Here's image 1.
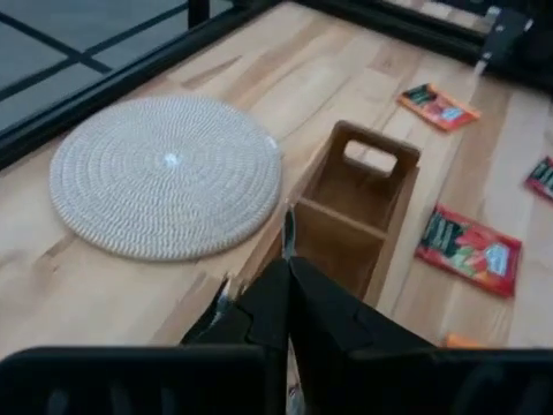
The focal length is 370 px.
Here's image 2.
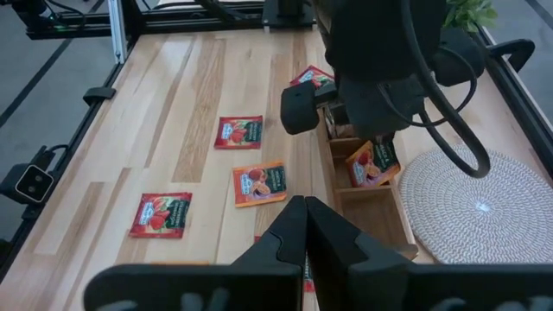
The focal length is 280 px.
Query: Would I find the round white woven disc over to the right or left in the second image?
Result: right
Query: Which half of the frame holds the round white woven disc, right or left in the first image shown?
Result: left
